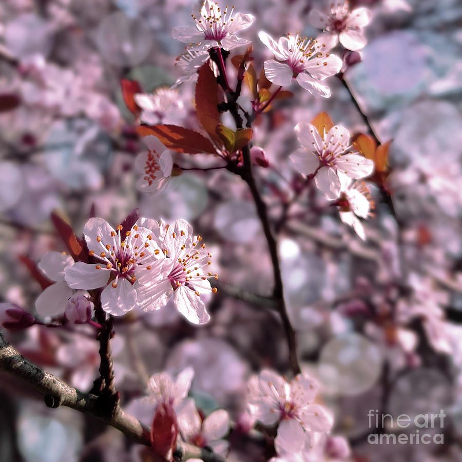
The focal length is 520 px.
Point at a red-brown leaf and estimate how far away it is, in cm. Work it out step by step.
Pixel: (178, 139)
Opposite edges: (137, 127), (214, 149)
Size in the image = √((214 - 137)² + (149 - 127)²) = 80 px
Real size ≈ 1.9 cm
Distance = focal length × real size / size in the image = 520 × 1.9 / 80 = 12.3 cm
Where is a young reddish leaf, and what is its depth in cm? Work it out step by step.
Pixel: (207, 100)
Opposite edges: (205, 63), (212, 138)
Size in the image = √((212 - 205)² + (138 - 63)²) = 75 px
Real size ≈ 1.8 cm
Distance = focal length × real size / size in the image = 520 × 1.8 / 75 = 12.5 cm
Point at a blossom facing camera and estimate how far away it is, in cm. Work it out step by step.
Pixel: (117, 264)
Opposite edges: (101, 305), (145, 218)
Size in the image = √((145 - 101)² + (305 - 218)²) = 97 px
Real size ≈ 2.1 cm
Distance = focal length × real size / size in the image = 520 × 2.1 / 97 = 11.3 cm
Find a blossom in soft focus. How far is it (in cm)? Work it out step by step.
Pixel: (182, 272)
Opposite edges: (179, 219), (190, 322)
Size in the image = √((190 - 179)² + (322 - 219)²) = 104 px
Real size ≈ 2.4 cm
Distance = focal length × real size / size in the image = 520 × 2.4 / 104 = 12.0 cm
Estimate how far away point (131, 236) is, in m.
0.116
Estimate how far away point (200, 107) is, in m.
0.123
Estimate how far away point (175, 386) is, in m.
0.164
